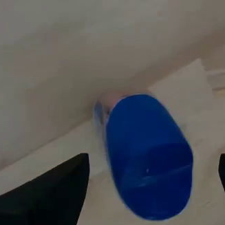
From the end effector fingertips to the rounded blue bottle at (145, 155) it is 0.01 metres.
